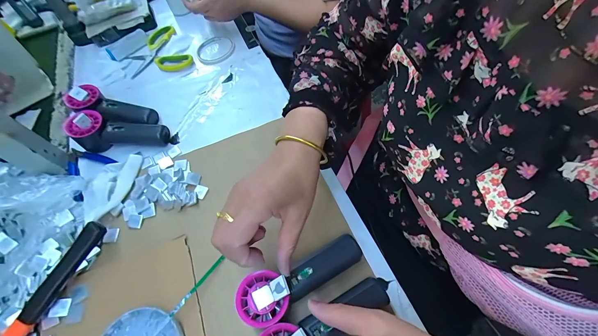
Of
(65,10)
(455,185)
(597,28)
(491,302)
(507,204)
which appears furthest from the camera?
(65,10)

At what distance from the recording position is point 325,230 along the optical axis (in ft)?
1.21

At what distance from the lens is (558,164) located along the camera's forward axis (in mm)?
170

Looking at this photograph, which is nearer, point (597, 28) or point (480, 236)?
point (597, 28)

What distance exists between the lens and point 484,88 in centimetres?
19.3

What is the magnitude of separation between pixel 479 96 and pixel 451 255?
0.21 metres

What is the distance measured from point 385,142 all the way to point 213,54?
476 mm

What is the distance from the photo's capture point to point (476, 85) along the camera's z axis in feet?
0.65

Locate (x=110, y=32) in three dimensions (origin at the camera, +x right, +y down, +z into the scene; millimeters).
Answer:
(-458, -330, 668)

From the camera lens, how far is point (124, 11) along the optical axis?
667mm

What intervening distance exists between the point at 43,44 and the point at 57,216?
0.67 m

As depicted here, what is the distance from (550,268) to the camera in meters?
0.19

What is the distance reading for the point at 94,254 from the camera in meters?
0.39

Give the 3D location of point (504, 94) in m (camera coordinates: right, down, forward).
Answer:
(0.131, -0.047, 0.176)

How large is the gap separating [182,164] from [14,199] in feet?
0.71

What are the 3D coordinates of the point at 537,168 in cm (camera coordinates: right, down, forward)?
(15.1, 0.0, 17.4)

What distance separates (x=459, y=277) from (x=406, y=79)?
0.809ft

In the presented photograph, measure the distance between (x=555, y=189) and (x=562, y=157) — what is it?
0.068 ft

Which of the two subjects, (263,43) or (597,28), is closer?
(597,28)

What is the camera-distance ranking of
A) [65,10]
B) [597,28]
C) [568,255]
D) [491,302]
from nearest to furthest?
[597,28] < [568,255] < [491,302] < [65,10]

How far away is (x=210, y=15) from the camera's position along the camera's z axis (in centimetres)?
61.1

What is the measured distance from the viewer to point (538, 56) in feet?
0.52

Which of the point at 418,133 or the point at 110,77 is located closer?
the point at 418,133
